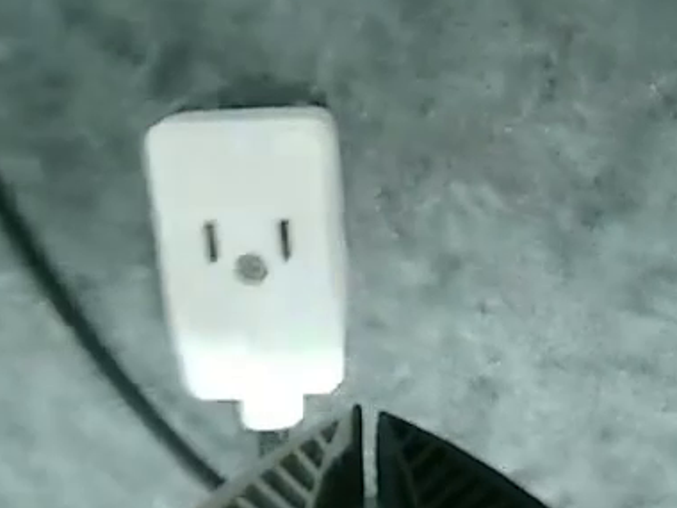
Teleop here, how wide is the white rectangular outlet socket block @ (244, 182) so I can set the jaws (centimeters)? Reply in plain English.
For the white rectangular outlet socket block @ (244, 182), the width is 3 cm.
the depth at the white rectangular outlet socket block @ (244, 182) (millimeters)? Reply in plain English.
The white rectangular outlet socket block @ (244, 182) has a depth from the camera of 136 mm.
